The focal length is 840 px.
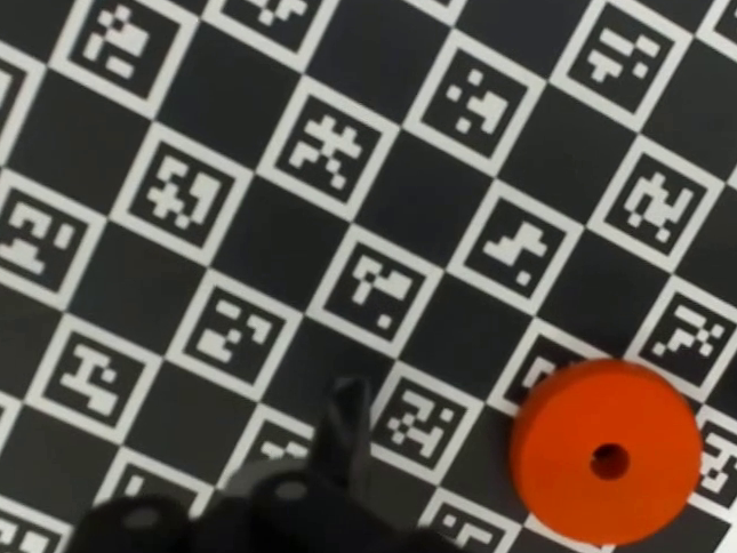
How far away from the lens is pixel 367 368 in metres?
0.17

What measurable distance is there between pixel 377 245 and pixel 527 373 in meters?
0.04

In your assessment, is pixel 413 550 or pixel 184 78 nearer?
pixel 413 550

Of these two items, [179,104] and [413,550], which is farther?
[179,104]

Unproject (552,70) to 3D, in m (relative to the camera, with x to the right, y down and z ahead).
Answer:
(0.034, -0.038, 0.152)

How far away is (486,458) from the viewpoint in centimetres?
16.8

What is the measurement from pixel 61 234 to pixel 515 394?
0.300ft

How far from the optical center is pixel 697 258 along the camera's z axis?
15.9cm

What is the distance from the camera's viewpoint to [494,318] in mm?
162

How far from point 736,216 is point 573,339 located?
0.04 meters

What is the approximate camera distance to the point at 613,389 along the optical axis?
0.15 meters

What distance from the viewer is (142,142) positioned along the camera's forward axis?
0.16m

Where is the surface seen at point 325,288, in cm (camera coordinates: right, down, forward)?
(-0.8, 0.2, 16.1)

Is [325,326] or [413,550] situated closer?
[413,550]

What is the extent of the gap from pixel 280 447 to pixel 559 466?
0.06 metres

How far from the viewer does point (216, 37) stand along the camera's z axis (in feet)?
0.50

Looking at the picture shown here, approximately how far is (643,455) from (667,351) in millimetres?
22

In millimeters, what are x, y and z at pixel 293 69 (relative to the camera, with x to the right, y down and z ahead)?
(-13, -37, 153)

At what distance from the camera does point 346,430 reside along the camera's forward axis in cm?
13.4

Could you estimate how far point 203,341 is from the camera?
164 mm
